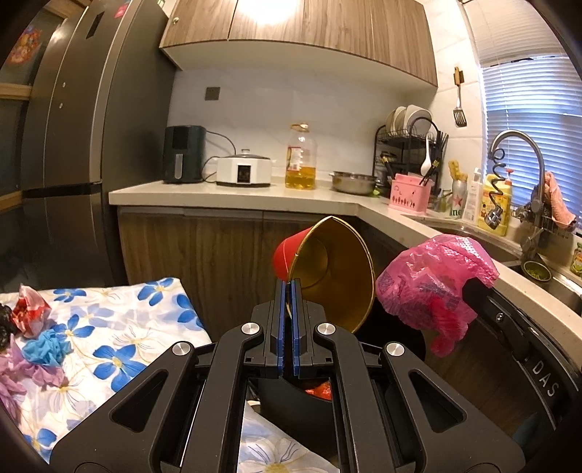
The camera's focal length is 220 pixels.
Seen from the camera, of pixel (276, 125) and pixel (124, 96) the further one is pixel (276, 125).
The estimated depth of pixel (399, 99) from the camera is 119 cm.
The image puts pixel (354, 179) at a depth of 110 cm.
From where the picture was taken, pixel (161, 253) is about 77 cm away.
